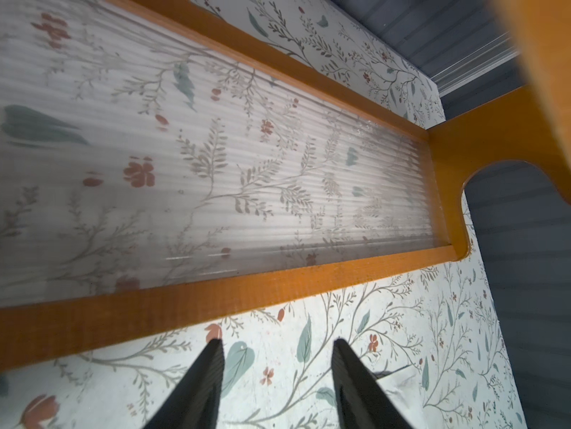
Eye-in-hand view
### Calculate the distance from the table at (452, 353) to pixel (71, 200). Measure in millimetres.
444 mm

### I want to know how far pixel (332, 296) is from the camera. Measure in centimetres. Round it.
22 cm

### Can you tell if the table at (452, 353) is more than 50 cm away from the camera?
no

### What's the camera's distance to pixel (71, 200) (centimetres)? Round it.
11 cm

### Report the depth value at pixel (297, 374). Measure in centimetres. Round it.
18 cm

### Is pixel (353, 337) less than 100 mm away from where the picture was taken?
no

